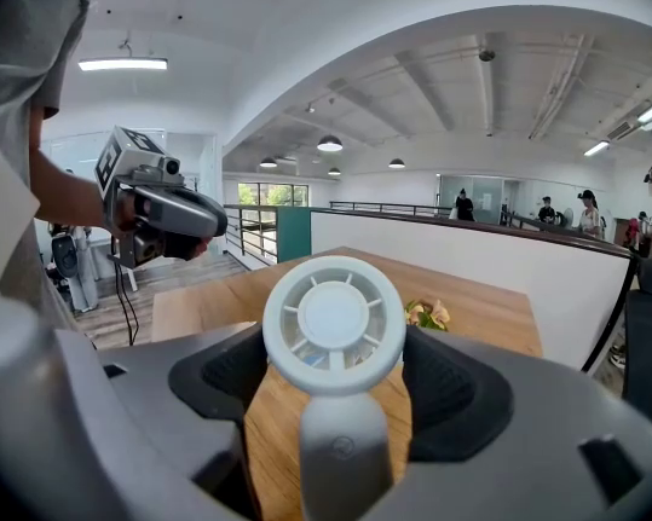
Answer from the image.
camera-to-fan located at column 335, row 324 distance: 7.6 centimetres
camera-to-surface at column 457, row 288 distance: 62.0 centimetres
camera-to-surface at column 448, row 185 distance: 492.3 centimetres
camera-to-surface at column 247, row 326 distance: 8.1 centimetres
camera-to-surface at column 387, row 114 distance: 370.9 centimetres
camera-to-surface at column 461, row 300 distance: 54.3 centimetres
